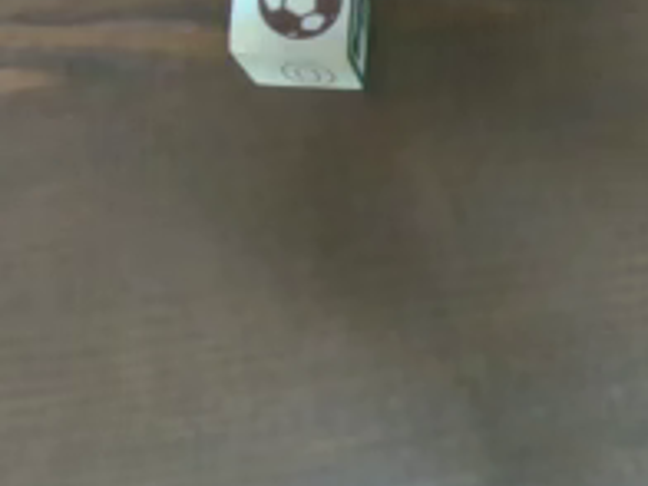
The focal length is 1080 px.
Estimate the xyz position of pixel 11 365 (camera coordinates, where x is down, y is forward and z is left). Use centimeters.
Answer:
(3.4, 32.3, 8.2)

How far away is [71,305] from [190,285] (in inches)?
1.28

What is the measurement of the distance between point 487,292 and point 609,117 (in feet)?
0.204

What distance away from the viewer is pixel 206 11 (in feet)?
1.084

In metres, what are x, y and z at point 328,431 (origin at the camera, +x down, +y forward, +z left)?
(0.052, 0.304, -0.002)

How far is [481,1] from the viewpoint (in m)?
0.317

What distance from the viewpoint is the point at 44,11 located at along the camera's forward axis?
0.338 m

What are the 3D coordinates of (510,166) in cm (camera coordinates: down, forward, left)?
(-2.2, 30.7, -5.3)

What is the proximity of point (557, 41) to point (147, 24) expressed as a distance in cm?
11.7

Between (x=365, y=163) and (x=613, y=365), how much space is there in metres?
0.091

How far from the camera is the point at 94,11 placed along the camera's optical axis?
33.6 cm

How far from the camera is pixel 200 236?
0.320m

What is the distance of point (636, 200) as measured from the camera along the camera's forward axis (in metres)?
0.300

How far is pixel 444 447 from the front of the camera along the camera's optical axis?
0.298 metres

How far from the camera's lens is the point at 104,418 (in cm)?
31.6

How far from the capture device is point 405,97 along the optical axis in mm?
316
